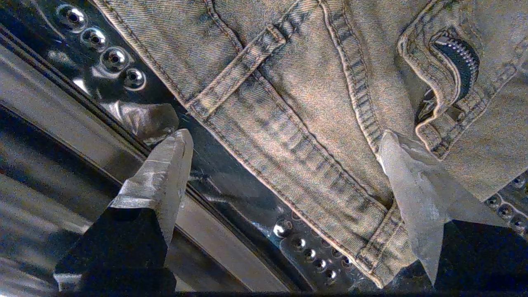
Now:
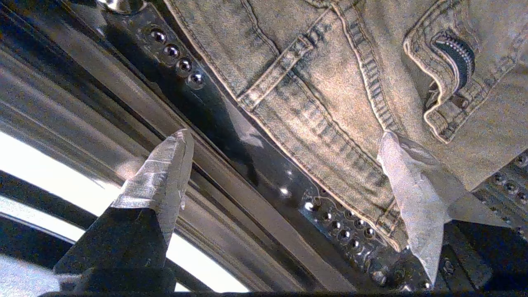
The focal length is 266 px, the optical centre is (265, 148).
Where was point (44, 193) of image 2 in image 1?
out of view
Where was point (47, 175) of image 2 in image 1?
out of view
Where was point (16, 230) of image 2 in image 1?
out of view
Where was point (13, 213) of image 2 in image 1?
out of view
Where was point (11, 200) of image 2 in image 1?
out of view
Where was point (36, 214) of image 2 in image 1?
out of view
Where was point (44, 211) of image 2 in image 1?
out of view
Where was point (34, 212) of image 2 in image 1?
out of view
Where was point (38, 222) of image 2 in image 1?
out of view
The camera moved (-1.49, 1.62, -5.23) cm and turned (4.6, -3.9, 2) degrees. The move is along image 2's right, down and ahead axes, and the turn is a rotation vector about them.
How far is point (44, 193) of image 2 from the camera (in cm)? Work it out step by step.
In image 1: out of view, so can't triangulate
Estimated depth ≈ 15.6 cm
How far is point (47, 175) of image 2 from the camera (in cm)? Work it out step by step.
In image 1: out of view, so can't triangulate
Estimated depth ≈ 15.6 cm
